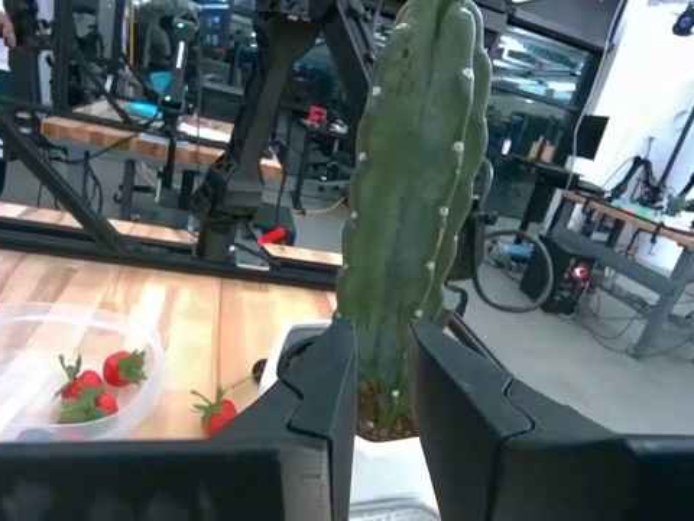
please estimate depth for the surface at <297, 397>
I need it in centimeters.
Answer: 6.8
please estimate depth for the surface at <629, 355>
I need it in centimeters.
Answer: 307.3
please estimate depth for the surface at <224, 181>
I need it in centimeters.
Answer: 64.8
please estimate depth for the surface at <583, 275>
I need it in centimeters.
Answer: 341.6
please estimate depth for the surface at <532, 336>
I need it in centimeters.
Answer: 298.3
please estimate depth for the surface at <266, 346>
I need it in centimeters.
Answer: 55.5
